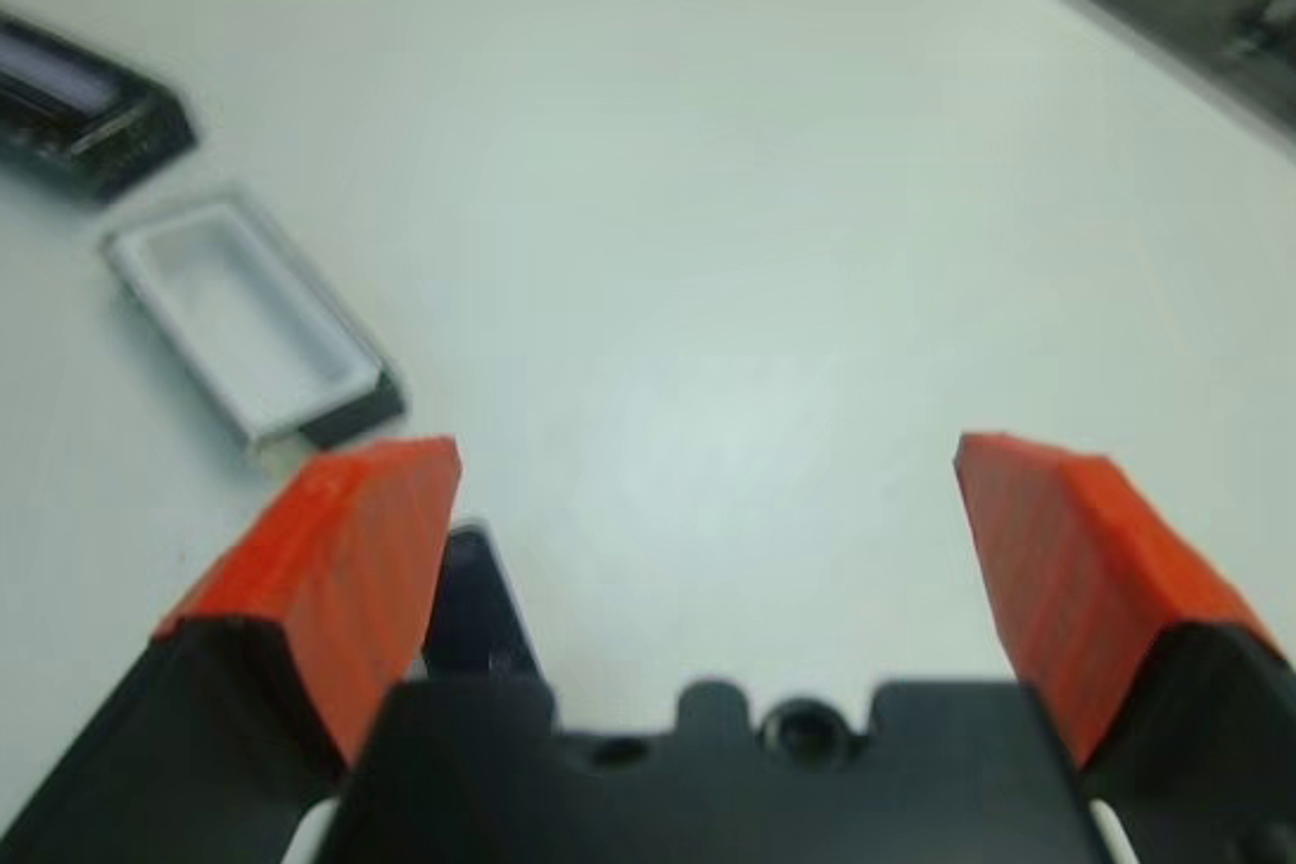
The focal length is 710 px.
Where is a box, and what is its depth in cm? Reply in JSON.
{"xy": [252, 335], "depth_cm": 22.9}
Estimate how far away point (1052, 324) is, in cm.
30.9
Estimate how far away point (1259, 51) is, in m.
1.961
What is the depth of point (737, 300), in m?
0.286
